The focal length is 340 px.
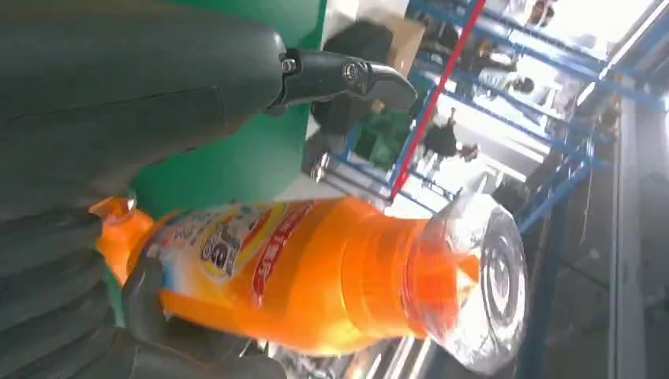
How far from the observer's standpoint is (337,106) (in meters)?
0.903

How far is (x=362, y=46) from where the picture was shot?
2.771ft

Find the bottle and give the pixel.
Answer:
(315, 277)
